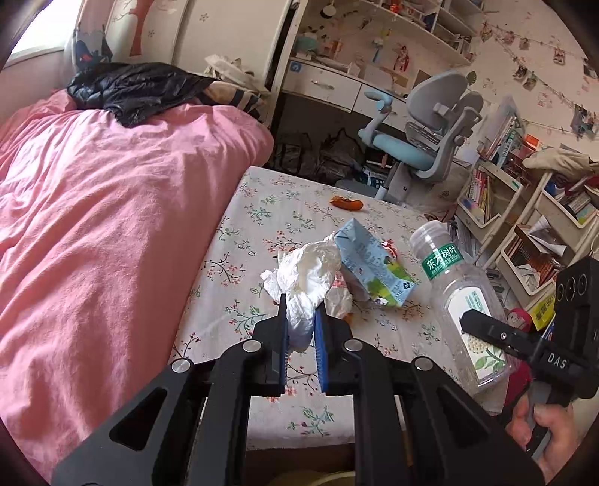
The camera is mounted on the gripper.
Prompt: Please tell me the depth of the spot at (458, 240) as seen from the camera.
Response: 94.7 centimetres

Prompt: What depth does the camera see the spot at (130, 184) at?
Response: 23.4 centimetres

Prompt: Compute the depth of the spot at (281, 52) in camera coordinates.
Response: 90.5 centimetres

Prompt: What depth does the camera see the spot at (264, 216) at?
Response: 37.6 centimetres

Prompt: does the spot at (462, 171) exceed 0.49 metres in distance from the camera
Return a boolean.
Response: true

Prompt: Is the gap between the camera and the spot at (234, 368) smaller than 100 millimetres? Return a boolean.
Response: true

